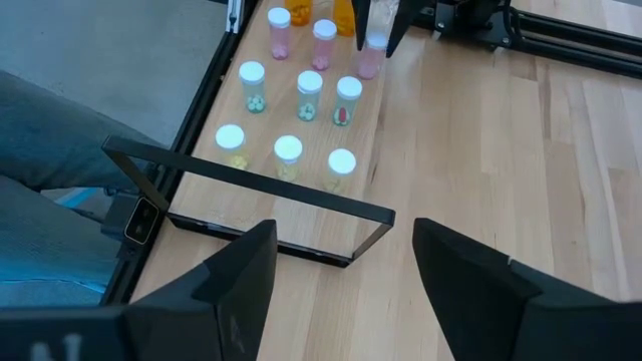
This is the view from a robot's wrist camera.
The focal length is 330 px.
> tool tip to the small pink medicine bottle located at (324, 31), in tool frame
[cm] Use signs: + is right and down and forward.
-0.7, -8.4, +31.8
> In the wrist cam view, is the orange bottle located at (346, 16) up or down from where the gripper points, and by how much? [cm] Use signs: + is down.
-10.7
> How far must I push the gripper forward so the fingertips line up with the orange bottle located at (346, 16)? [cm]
38.8
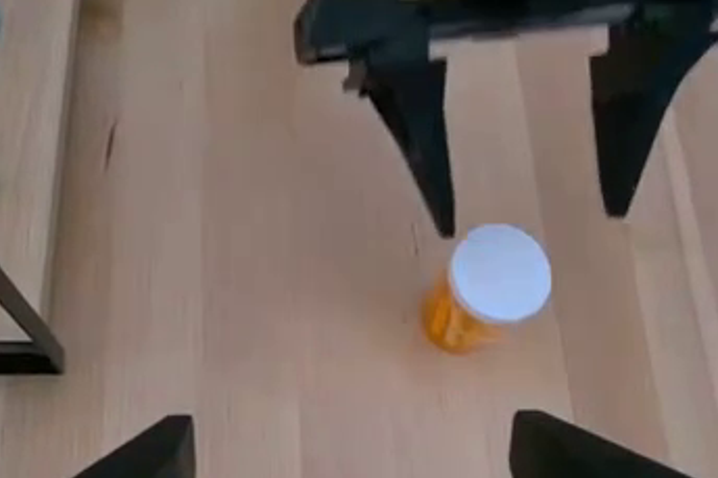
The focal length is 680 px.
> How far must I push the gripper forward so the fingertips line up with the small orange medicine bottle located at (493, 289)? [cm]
18.5
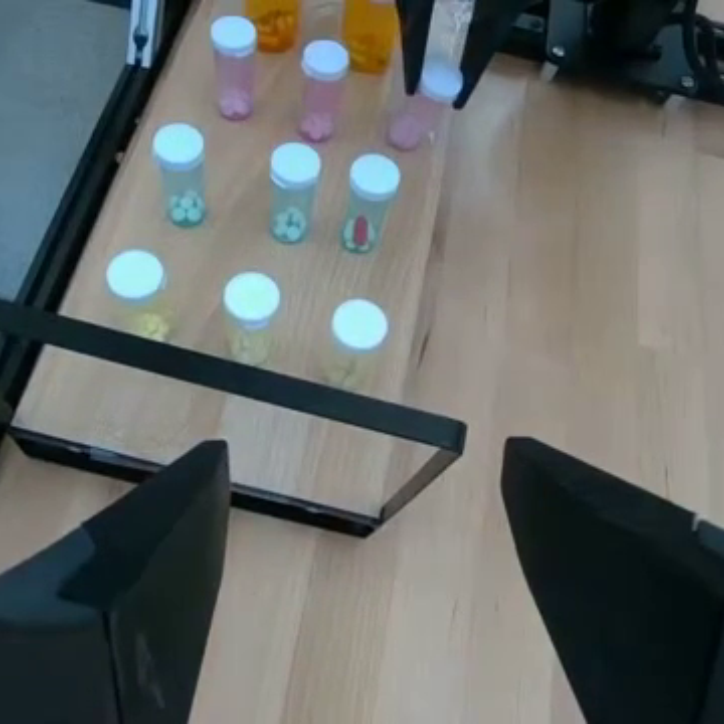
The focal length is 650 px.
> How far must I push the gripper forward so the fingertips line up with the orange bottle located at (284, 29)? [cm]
41.0
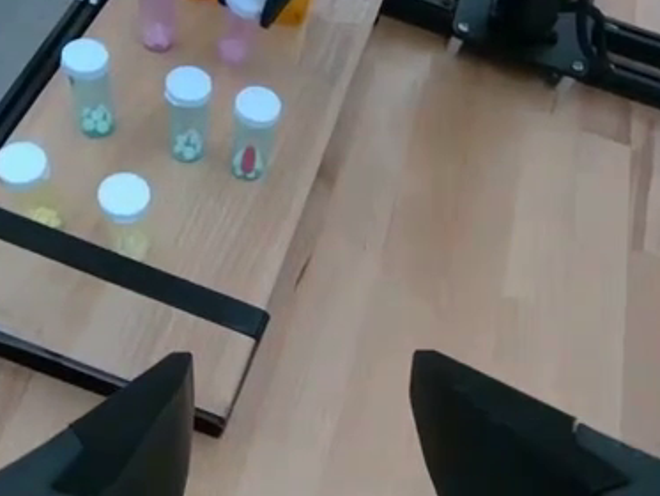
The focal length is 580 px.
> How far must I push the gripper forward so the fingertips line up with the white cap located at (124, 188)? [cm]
20.0
